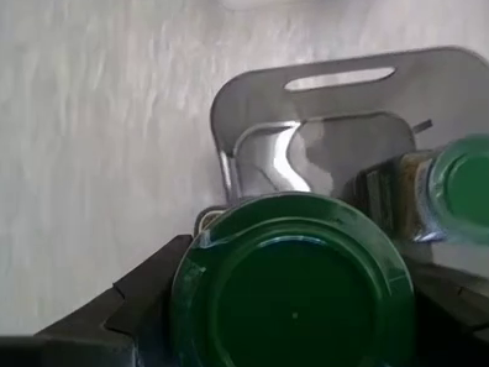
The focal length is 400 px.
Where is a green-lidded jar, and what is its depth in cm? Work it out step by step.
Location: (293, 308)
Edges: (172, 299), (413, 299)
Size in pixels = 413 - 172 = 241 px
Real size ≈ 4.4 cm
Distance from the camera = focal length × real size / size in pixels = 400 × 4.4 / 241 = 7.3 cm
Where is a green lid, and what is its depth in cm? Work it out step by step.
Location: (484, 200)
Edges: (484, 135), (484, 244)
Size in pixels = 244 - 135 = 109 px
Real size ≈ 4.3 cm
Distance from the camera = focal length × real size / size in pixels = 400 × 4.3 / 109 = 15.8 cm
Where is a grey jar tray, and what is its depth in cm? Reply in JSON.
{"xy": [317, 120], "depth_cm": 27.0}
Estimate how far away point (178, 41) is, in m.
0.282
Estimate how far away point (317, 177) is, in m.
0.269
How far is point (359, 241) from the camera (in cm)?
7.3
